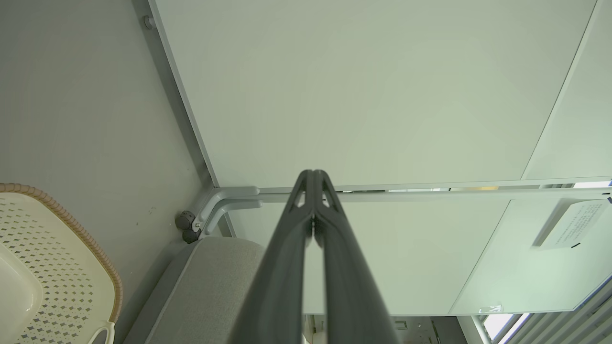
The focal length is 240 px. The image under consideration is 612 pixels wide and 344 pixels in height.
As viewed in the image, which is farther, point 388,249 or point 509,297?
point 509,297

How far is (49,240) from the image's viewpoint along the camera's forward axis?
346 millimetres

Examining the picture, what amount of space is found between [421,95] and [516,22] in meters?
0.283

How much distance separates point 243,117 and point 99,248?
0.513 meters

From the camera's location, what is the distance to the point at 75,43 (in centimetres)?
47.1

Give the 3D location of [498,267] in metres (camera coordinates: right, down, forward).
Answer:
(0.964, 0.515, 1.139)

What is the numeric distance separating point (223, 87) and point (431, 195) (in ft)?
2.772

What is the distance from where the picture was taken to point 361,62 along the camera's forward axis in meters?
0.661

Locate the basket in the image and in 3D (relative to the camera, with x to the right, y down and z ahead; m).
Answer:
(57, 258), at (-0.414, 0.157, 0.370)

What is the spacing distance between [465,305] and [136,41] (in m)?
1.969

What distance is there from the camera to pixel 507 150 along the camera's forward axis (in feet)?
2.567

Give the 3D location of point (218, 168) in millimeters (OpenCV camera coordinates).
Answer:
(-329, 15, 890)

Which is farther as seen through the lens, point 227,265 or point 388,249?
point 388,249

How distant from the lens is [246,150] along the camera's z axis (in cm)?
84.2

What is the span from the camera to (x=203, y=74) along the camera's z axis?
0.701 m

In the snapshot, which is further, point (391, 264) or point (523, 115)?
point (391, 264)

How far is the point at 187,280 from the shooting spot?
1.988 ft

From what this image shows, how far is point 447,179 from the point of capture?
34.09 inches
